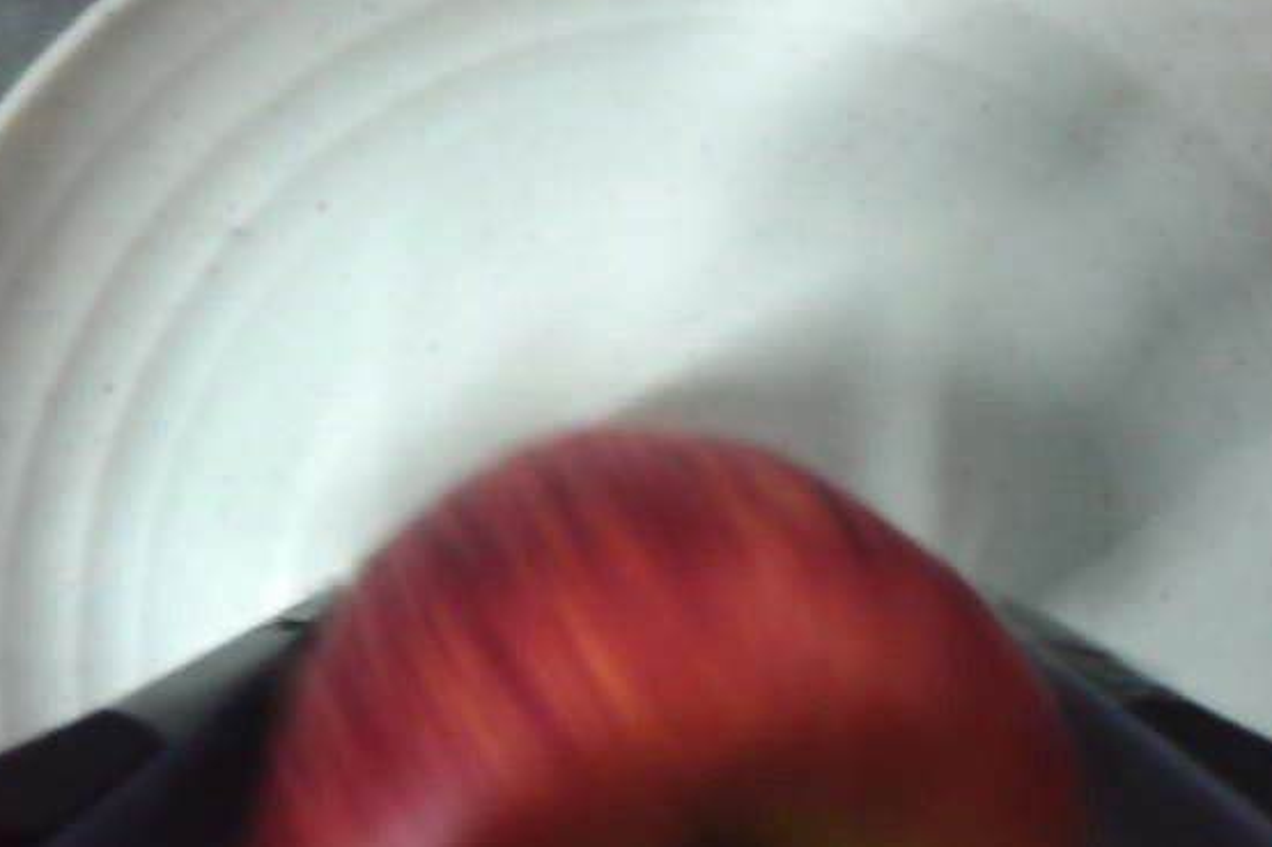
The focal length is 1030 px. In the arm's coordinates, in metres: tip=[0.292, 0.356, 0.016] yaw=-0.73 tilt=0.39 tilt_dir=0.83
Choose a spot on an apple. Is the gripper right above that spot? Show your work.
Apple: pixel (669, 721)
Going straight down, the gripper lands at: (662, 616)
Error right in the picture ≈ 0.000 m
Error up in the picture ≈ 0.003 m
Picture right, in the arm's axes = (cos(yaw), sin(yaw)) = (cos(-0.73), sin(-0.73)) = (0.745, -0.667)
Picture up, in the arm's axes = (-sin(yaw), cos(yaw)) = (0.667, 0.745)
Move = error right · picture right + error up · picture up = 0.000 · (0.745, -0.667) + 0.003 · (0.667, 0.745) = (0.002, 0.002) m
Target = tip + move = (0.292, 0.356) + (0.002, 0.002) = (0.294, 0.358) m
Distance to move = √(0.002² + 0.002²) = 0.003 m
Lined up (within 0.02 m)? 0.003 < 0.02, so yes
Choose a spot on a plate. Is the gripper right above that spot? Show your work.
Plate: pixel (373, 214)
Going straight down, the gripper lands at: (662, 616)
Error right in the picture ≈ -0.034 m
Error up in the picture ≈ 0.049 m
Picture right, in the arm's axes = (cos(yaw), sin(yaw)) = (cos(-0.73), sin(-0.73)) = (0.745, -0.667)
Picture up, in the arm's axes = (-sin(yaw), cos(yaw)) = (0.667, 0.745)
Move = error right · picture right + error up · picture up = -0.034 · (0.745, -0.667) + 0.049 · (0.667, 0.745) = (0.007, 0.059) m
Target = tip + move = (0.292, 0.356) + (0.007, 0.059) = (0.299, 0.415) m
Distance to move = √(0.007² + 0.059²) = 0.059 m
Lined up (within 0.02 m)? 0.059 ≥ 0.02, so no
